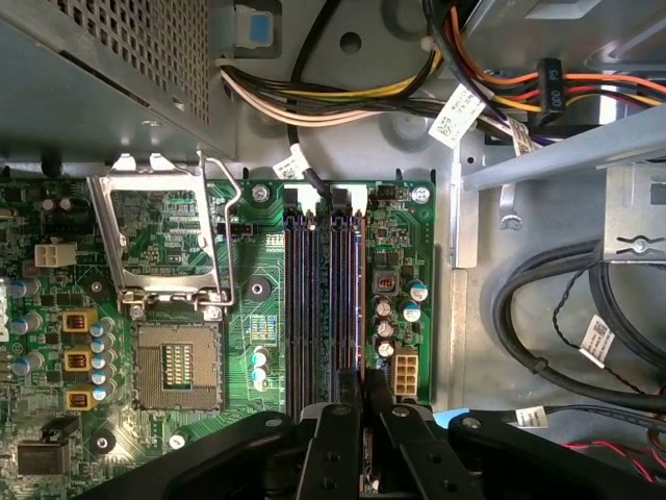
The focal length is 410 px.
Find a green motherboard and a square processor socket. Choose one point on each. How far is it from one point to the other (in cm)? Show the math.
Green motherboard: at (109, 385), depth: about 19.0 cm
Square processor socket: at (177, 356), depth: about 19.1 cm
Offset in the image plane: about 3.4 cm
Depth offset = 19.1 - 19.0 = 0.1 cm
Straight-line distance = sqrt(offset in the image plane^2 + depth offset^2) = sqrt(3.4^2 + 0.1^2) = 3.4 cm
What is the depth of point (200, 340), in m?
0.190
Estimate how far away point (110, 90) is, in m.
0.089
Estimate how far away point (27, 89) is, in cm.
8.8
